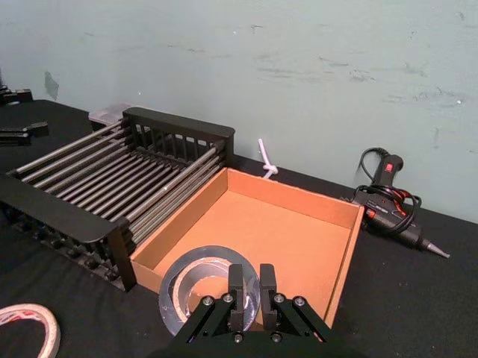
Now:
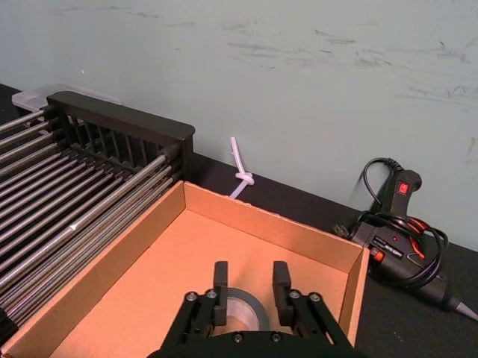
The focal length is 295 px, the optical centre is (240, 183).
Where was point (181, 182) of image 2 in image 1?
[225, 168]
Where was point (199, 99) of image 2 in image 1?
[234, 110]
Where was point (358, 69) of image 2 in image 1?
[351, 83]
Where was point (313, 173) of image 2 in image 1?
[323, 163]
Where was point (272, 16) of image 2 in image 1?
[289, 49]
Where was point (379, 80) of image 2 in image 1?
[367, 90]
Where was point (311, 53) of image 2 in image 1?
[317, 73]
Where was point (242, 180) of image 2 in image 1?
[268, 170]
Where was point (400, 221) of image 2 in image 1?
[387, 189]
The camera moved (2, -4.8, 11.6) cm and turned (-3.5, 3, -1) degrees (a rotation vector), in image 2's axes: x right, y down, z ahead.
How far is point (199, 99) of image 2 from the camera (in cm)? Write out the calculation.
Same point in image 1: (234, 110)
Lens distortion: small
With the camera's turn undone = (234, 110) rotated by (3.5, -3, 1) degrees = (220, 90)
Shift in x = 220 − 199 = 21 px
Pixels from centre = 220 − 240 = -20 px
Depth = (focal length × move right − pixels from centre × move ahead) / shift = (295 × 2 − (-20) × 11.6) / 21 = (590 − (-232)) / 21 = 822 / 21 = 39.1 cm
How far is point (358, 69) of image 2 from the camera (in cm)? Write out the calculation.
Same point in image 1: (351, 83)
Lens distortion: small
With the camera's turn undone = (351, 83) rotated by (3.5, -3, 1) degrees = (338, 66)
Shift in x = 338 − 358 = -20 px
Pixels from centre = 338 − 240 = 98 px
Depth = (focal length × move right − pixels from centre × move ahead) / shift = (295 × 2 − 98 × 11.6) / (-20) = (590 − 1136.8) / (-20) = -546.8 / (-20) = 27.3 cm
